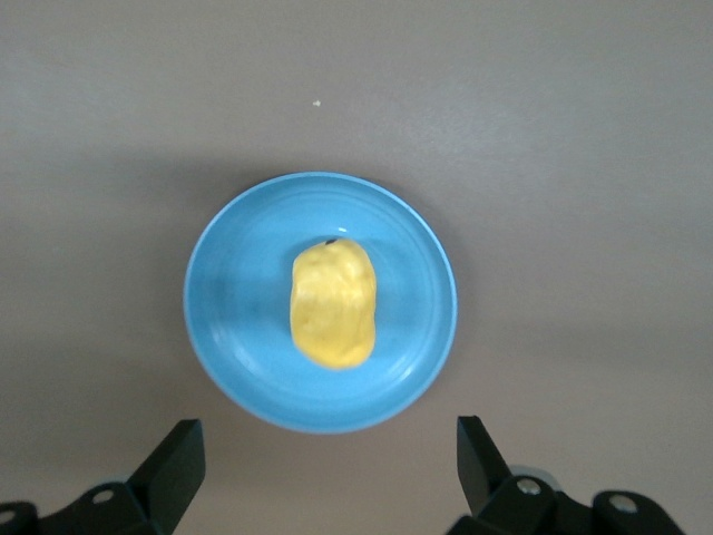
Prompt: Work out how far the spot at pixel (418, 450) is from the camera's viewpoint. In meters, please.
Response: 0.356 meters.

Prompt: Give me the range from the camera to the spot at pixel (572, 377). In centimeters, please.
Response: 33.6 centimeters.

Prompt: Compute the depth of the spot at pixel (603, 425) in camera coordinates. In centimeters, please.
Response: 34.4 centimeters.

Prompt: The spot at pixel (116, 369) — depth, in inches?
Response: 13.7 inches.

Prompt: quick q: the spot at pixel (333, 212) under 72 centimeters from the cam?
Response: Yes.

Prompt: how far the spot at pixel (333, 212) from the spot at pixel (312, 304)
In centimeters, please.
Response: 7.0 centimeters.

